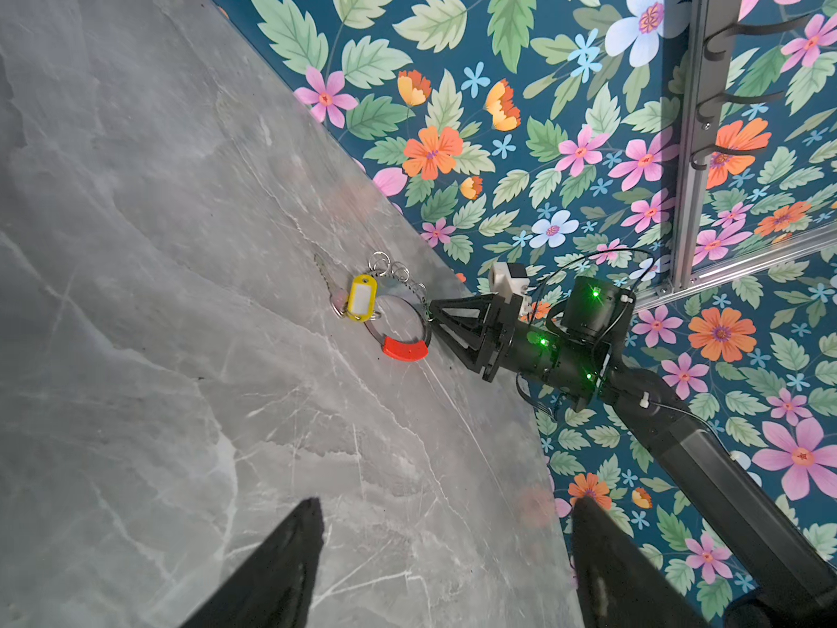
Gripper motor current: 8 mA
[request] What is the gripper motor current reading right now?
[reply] The gripper motor current reads 8 mA.
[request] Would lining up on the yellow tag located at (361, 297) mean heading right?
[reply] nope
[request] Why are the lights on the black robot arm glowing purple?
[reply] They're glowing green, not purple.
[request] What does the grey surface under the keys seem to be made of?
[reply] Marble or marble-look stone
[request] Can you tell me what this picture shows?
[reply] A black robot arm with green lights reaches toward a ring with a yellow tag and a red section on a grey marbled surface, in front of floral wallpaper.
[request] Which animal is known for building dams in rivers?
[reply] The beaver
